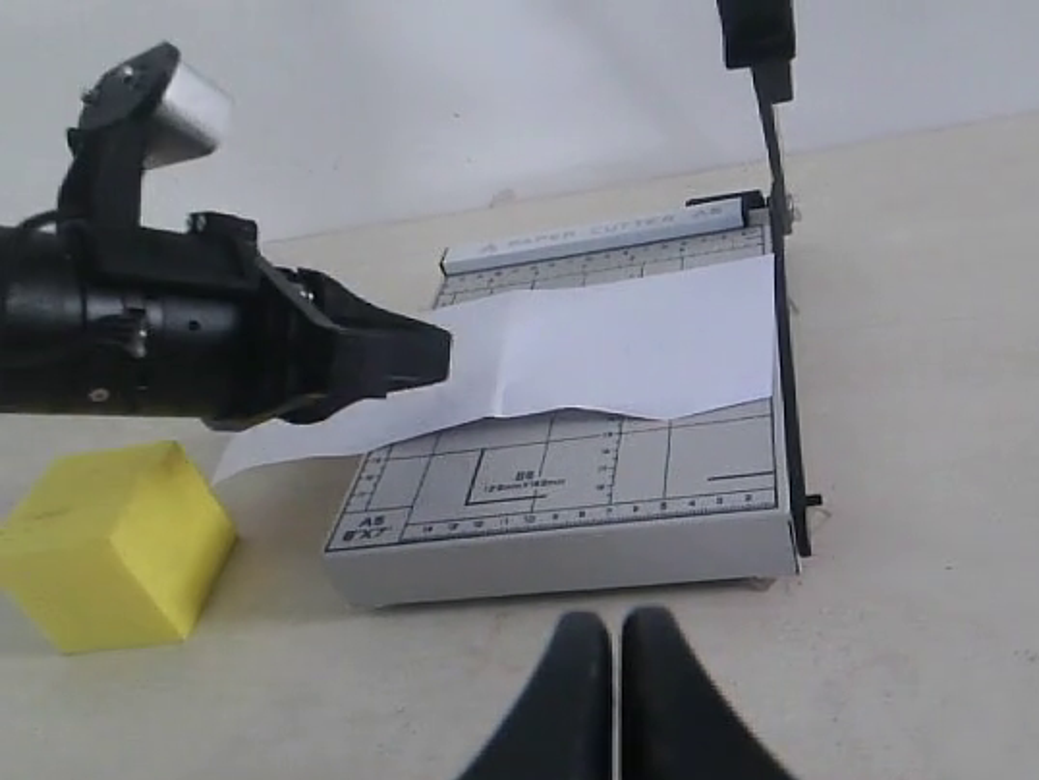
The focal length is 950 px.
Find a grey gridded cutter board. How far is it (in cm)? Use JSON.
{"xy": [564, 501], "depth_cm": 34.9}
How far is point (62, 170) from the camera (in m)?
0.690
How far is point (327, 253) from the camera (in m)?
0.667
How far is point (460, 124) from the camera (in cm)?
62.7
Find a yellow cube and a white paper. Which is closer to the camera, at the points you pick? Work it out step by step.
Yellow cube: pixel (118, 541), depth ≈ 36.6 cm
White paper: pixel (667, 346), depth ≈ 40.7 cm
Depths: 36.6 < 40.7
Closer to the camera: yellow cube
